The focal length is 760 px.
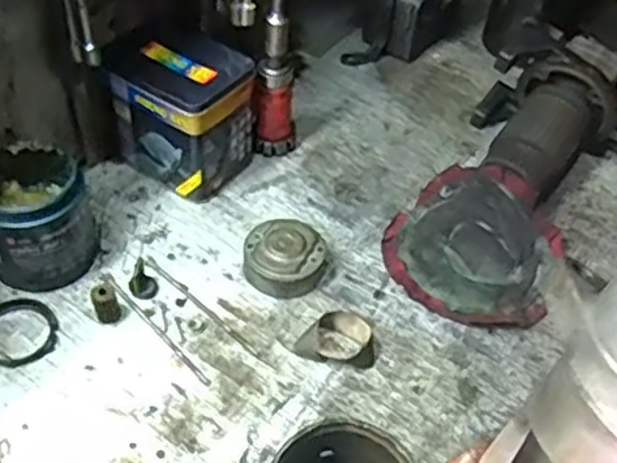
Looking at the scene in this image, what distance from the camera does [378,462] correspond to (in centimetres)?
47.2

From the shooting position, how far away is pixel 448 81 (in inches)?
36.78

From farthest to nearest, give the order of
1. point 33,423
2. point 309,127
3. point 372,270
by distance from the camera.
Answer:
point 309,127 > point 372,270 > point 33,423

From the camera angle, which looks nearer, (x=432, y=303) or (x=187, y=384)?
(x=187, y=384)

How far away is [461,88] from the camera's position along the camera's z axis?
0.923 m

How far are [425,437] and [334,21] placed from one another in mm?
555

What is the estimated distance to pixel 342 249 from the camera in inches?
28.97

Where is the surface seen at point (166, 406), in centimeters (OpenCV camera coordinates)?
(-11.3, 13.9, 60.9)

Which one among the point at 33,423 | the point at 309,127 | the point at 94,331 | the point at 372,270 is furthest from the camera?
the point at 309,127

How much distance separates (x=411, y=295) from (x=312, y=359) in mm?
118

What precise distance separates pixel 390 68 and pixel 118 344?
0.498 meters

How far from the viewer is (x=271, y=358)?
2.122 feet

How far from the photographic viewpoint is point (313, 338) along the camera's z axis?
645 millimetres

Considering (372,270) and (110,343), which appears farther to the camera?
(372,270)

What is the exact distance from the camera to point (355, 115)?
0.868 metres

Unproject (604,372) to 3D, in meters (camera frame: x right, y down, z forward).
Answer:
(0.098, 0.046, 0.249)

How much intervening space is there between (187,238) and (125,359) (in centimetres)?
14.0

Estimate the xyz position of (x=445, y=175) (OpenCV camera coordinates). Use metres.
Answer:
(0.137, -0.056, 0.758)

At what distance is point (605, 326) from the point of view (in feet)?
0.837

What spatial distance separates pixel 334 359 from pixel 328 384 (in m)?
0.022

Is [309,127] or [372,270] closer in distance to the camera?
[372,270]

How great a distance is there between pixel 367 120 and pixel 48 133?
34.5cm

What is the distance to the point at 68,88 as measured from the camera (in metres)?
0.708
